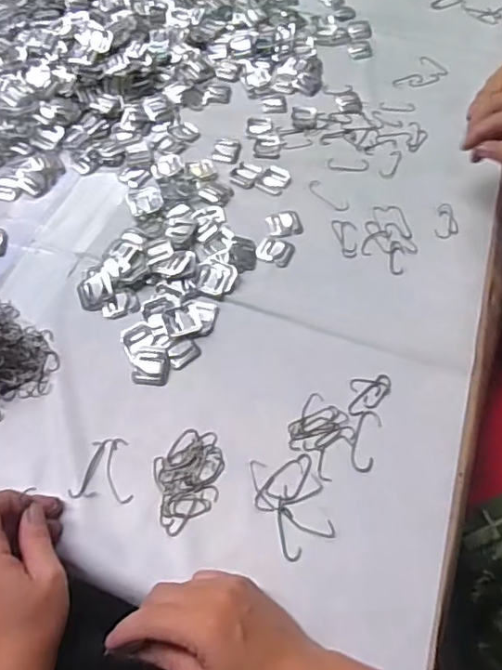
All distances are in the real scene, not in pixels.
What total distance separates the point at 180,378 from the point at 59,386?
0.107m

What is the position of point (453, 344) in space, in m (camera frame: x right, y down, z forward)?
(0.184, 0.007, 0.524)

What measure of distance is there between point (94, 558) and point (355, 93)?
0.603 meters

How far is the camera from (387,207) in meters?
0.611

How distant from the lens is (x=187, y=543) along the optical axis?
0.439 m

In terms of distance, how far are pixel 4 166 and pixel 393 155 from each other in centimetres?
45.1

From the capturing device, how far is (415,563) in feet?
1.401

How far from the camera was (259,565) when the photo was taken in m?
0.429

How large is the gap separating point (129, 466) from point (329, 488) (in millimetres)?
161

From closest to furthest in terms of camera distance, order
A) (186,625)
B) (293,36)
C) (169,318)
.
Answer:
(186,625)
(169,318)
(293,36)

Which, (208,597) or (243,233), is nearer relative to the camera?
(208,597)

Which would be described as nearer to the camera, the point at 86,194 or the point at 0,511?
the point at 0,511

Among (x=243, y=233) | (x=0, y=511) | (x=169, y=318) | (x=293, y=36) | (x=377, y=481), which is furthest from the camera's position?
(x=293, y=36)

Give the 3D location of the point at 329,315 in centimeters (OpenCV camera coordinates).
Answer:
(7.4, -1.9, 53.9)

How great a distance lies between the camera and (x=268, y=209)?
1.980 ft

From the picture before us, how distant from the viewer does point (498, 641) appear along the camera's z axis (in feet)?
1.872

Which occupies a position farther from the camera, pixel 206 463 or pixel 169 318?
pixel 169 318

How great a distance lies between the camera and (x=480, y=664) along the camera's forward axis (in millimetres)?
580

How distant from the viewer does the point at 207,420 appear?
0.486m

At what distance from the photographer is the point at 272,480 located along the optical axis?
1.512 ft

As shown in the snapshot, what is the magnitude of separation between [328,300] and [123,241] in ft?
0.705

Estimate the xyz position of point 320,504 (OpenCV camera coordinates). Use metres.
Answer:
(0.053, 0.130, 0.452)

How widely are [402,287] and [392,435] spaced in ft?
0.503
